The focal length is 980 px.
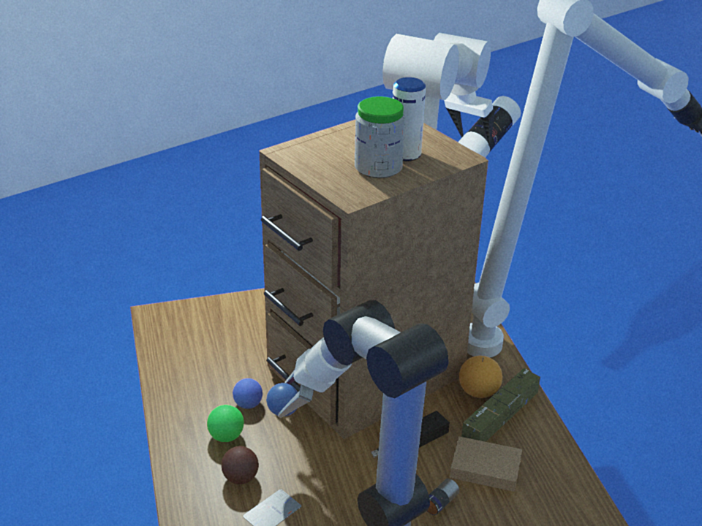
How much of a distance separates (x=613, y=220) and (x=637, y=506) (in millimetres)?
1426

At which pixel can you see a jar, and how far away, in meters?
(379, 136), 1.560 meters

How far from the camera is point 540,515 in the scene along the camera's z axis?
5.416 feet

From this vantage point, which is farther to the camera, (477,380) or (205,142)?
(205,142)

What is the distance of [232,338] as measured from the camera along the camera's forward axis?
2.02 m

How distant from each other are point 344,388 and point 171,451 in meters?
0.34

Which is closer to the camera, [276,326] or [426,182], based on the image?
[426,182]

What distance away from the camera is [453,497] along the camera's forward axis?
1.66m

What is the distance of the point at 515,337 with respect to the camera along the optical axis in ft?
10.18

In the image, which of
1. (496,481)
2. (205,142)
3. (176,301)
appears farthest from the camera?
(205,142)

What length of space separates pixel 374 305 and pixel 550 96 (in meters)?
0.53

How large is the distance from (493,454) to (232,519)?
467mm

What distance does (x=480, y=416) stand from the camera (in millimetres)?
1786

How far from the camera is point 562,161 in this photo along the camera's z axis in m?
4.08

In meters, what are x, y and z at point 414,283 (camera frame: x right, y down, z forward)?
(0.110, 0.035, 1.701)

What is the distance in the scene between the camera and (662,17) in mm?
5505

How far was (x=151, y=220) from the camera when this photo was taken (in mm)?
3635

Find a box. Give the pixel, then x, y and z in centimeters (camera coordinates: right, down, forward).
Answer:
(485, 464), at (23.6, 35.2, 170.9)

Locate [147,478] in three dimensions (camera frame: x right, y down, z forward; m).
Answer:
(-0.538, 0.569, 2.585)
